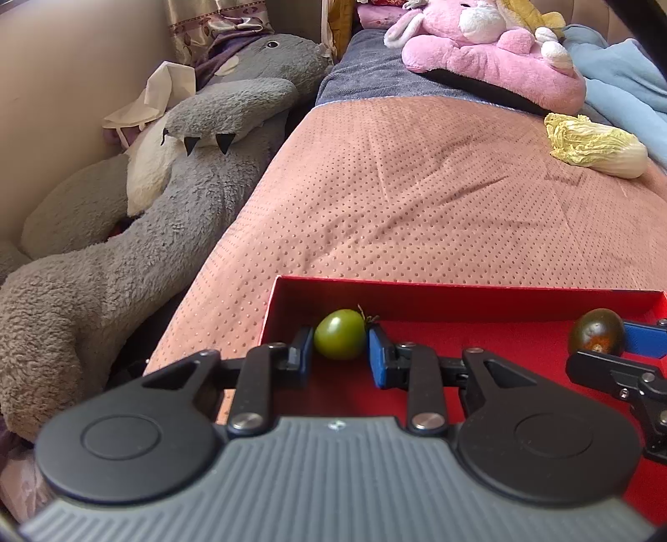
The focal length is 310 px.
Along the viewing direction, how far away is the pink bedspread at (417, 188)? 26.4 centimetres.
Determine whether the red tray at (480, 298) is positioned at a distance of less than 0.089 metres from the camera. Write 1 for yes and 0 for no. 0
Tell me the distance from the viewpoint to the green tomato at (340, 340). 14.4 centimetres.
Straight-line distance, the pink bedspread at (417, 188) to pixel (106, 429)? 26.9 centimetres.
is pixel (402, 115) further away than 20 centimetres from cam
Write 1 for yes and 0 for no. 1
